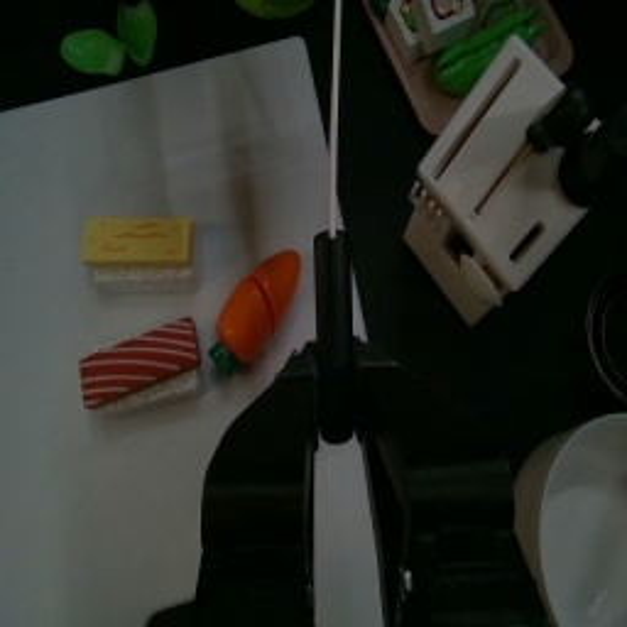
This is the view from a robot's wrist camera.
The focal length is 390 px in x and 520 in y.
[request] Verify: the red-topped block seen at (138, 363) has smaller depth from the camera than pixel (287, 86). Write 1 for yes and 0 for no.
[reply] 1
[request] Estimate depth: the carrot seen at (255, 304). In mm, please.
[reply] Around 271 millimeters.
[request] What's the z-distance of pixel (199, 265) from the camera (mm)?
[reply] Around 312 millimeters.
